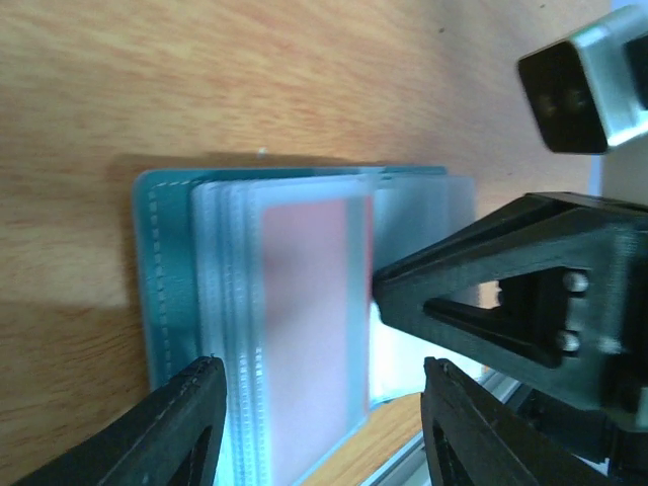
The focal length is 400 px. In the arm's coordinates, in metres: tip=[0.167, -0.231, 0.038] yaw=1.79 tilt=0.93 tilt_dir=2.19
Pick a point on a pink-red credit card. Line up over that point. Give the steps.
Pink-red credit card: pixel (309, 304)
Where the gripper would land: (267, 357)
Error right in the image ≈ 0.018 m
Error up in the image ≈ 0.011 m
Image right, in the arm's axes = (cos(yaw), sin(yaw)) = (cos(1.79), sin(1.79)) = (-0.217, 0.976)
Image up, in the arm's axes = (-sin(yaw), cos(yaw)) = (-0.976, -0.217)
Move = error right * image right + error up * image up = 0.018 * (-0.217, 0.976) + 0.011 * (-0.976, -0.217) = (-0.015, 0.015) m
Goal = tip + move = (0.167, -0.231) + (-0.015, 0.015) = (0.152, -0.216) m
Length of the move = sqrt((-0.015)^2 + 0.015^2) = 0.021 m
Lined up before the move (within 0.02 m)? 0.021 >= 0.02, so no
